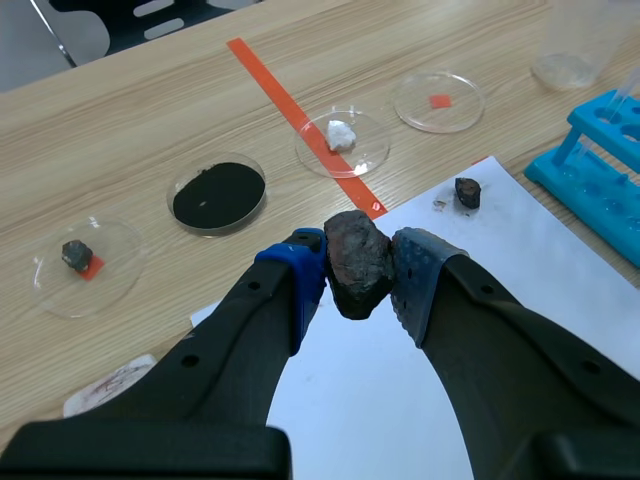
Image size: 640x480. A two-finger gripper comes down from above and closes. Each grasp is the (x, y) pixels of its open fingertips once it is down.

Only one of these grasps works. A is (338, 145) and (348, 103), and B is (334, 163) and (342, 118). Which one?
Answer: B

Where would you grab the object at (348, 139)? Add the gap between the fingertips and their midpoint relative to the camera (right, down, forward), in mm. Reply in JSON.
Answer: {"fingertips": [[331, 113], [349, 166]], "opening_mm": 74, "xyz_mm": [16, -104, 375]}

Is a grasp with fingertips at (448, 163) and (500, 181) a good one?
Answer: No

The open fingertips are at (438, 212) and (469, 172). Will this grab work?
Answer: Yes

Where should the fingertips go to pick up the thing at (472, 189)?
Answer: [[438, 187], [492, 205]]

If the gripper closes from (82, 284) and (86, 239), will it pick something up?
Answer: Yes

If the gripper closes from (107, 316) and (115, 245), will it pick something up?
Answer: No

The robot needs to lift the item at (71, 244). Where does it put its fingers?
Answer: [[59, 262], [105, 259]]

